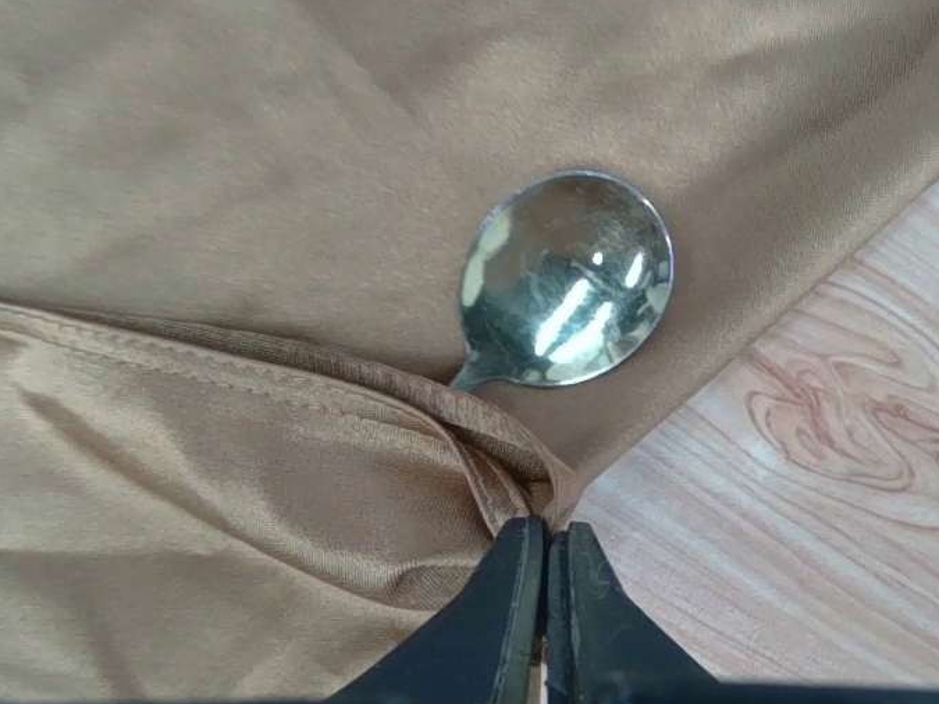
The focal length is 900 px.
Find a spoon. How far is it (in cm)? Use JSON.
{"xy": [569, 262], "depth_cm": 18.5}
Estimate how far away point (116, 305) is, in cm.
18.4
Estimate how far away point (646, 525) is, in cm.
20.8
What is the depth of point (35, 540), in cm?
19.0
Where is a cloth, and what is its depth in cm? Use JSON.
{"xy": [86, 178], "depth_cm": 17.8}
